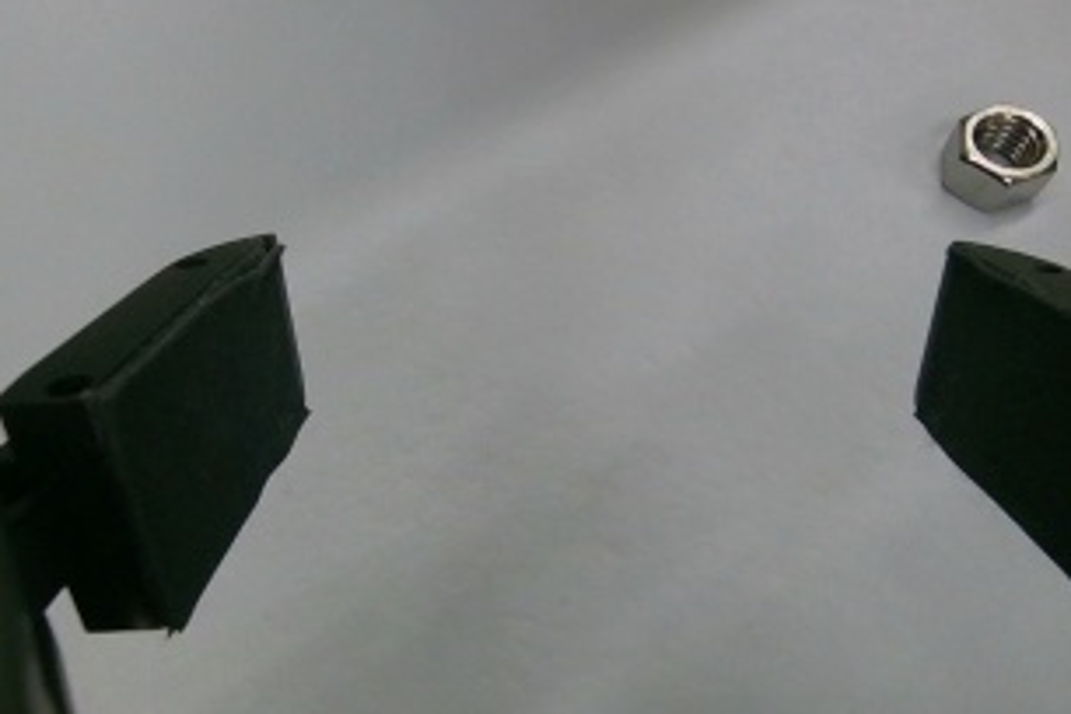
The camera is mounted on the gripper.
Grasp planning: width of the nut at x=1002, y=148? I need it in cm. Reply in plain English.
It's about 2.3 cm across.
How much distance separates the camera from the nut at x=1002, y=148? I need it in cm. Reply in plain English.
17.6 cm from the camera.
